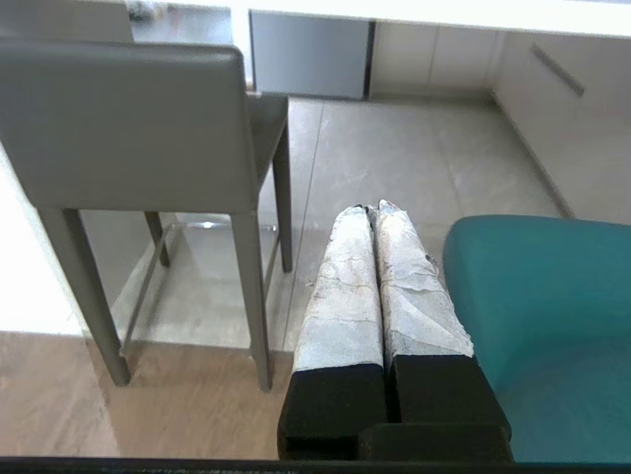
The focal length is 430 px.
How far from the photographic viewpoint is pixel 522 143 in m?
2.030

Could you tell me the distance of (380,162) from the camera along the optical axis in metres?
1.887

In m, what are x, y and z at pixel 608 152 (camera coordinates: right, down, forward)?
(0.899, -0.260, 1.272)

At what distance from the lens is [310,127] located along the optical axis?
6.980 feet

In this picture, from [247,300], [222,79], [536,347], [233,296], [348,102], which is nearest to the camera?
[536,347]

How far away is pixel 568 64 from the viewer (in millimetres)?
1537

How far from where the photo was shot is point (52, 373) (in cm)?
105.7

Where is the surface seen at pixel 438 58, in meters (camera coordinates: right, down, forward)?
(0.665, -0.963, 2.287)

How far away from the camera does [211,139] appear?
60.2cm

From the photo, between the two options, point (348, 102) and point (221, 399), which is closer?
point (221, 399)

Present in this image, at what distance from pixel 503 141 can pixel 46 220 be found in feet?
6.397

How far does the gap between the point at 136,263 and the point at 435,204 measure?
1091 millimetres

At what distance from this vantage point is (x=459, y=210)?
5.364ft

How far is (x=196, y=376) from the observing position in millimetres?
1059

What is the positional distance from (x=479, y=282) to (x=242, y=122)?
0.370 m

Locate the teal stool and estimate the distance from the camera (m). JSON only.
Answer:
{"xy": [600, 309], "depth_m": 0.445}

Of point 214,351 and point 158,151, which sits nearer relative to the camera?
point 158,151

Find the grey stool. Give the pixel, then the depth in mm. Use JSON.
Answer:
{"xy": [108, 125], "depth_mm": 595}

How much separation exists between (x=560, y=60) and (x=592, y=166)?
51.5 centimetres
